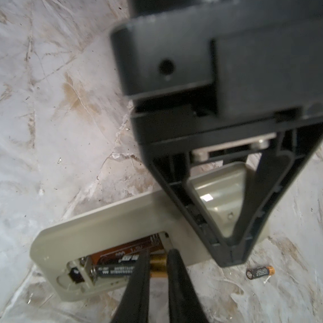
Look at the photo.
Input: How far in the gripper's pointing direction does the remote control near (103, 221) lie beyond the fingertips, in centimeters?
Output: About 1.1cm.
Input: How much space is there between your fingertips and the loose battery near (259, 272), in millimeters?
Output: About 215mm.
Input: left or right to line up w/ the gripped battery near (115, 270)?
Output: Left.
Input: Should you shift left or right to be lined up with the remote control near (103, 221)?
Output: Left.
